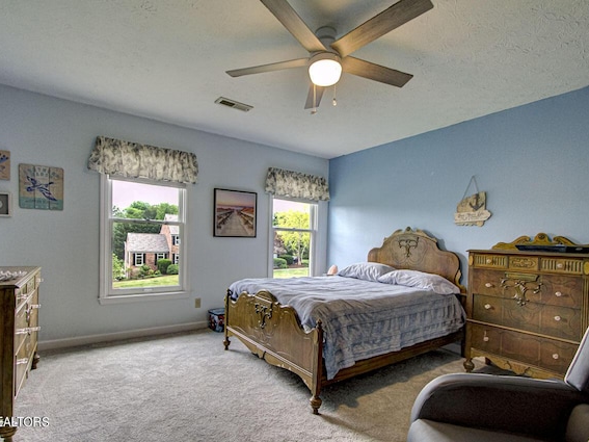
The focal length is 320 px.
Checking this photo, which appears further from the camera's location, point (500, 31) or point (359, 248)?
point (359, 248)

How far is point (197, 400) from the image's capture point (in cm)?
229

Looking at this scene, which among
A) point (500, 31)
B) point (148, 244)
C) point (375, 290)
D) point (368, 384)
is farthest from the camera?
point (148, 244)

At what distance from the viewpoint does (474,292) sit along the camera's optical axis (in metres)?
3.05

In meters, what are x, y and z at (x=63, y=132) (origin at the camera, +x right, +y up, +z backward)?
(-2.38, 0.91, -3.22)

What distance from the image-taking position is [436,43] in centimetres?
216

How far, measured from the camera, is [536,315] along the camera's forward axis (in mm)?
2623

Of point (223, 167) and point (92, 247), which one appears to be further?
point (223, 167)

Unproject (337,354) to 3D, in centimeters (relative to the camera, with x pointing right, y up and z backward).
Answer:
(31, -97, -231)

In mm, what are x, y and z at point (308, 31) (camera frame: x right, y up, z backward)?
(73, 1040, -1744)

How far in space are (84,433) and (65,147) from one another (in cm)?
268

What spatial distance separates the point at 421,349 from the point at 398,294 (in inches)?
23.5

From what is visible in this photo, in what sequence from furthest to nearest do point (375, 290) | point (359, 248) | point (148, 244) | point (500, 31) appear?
point (359, 248) → point (148, 244) → point (375, 290) → point (500, 31)

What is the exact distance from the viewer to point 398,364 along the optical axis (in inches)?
123

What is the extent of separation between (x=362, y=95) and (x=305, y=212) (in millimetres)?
2526

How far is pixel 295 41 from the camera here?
215 centimetres

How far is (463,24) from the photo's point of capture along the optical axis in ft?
6.44

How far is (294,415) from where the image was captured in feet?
7.06

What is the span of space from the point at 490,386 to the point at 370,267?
2.74 m

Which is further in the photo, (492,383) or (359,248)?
(359,248)

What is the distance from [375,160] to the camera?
15.3ft

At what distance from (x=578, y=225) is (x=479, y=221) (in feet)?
2.65

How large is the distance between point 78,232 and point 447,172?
4174mm
